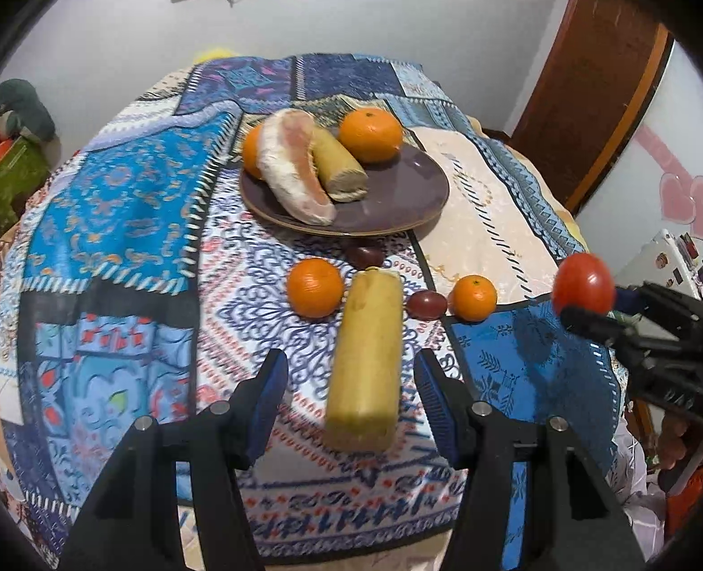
What depth would a depth sensor at the camera report for the spot at pixel x=464, y=181, in millimetres? Number only. 290
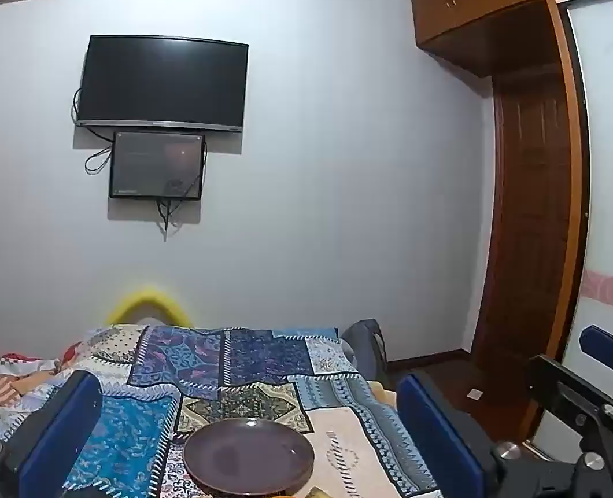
What depth would a depth sensor at the camera report for the spot at pixel x=33, y=207, in millimetres? Number only. 1204
